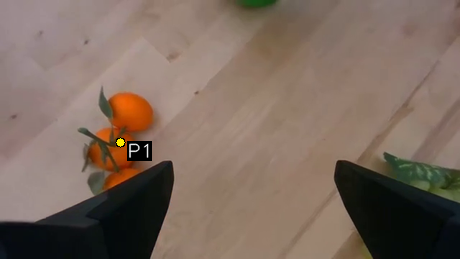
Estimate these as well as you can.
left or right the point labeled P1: left
